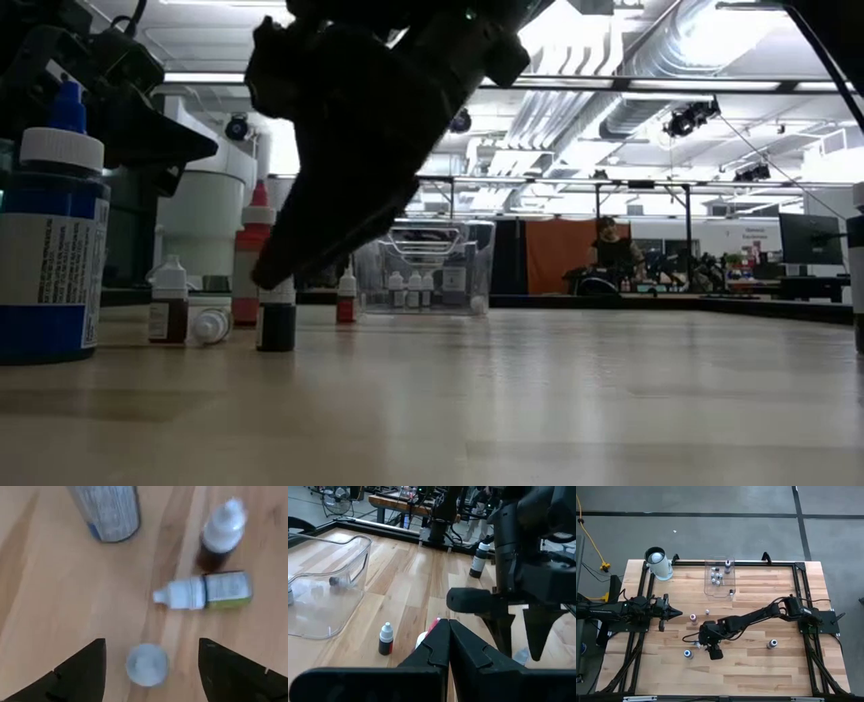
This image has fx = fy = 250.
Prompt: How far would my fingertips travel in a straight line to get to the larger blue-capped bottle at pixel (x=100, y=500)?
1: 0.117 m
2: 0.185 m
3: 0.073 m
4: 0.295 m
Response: 3

